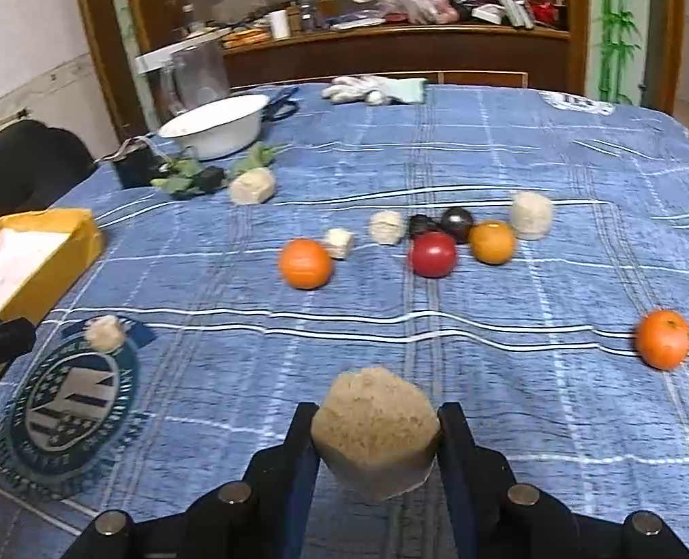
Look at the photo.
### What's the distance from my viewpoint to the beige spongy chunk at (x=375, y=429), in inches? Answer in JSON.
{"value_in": 3.9}

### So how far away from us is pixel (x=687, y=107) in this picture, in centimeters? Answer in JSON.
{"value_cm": 278.5}

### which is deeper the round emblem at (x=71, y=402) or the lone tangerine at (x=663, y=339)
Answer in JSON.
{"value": "round emblem"}

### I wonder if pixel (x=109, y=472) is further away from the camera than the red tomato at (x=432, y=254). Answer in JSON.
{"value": false}

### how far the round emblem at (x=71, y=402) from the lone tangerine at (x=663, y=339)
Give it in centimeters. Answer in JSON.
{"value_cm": 36.5}

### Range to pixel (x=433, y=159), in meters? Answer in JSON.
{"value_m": 0.419}

